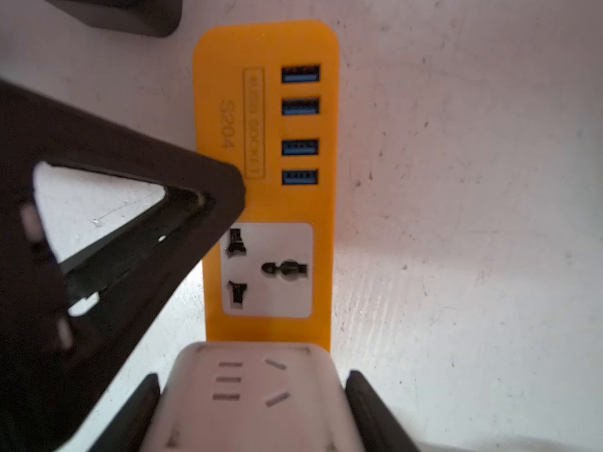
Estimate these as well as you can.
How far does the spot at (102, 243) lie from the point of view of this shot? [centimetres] Roughly 7.3 centimeters.
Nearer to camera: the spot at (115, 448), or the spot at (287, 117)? Looks like the spot at (115, 448).
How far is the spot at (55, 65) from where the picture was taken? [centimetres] That's 11.6 centimeters.
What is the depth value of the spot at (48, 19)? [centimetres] Depth: 11.1 centimeters.
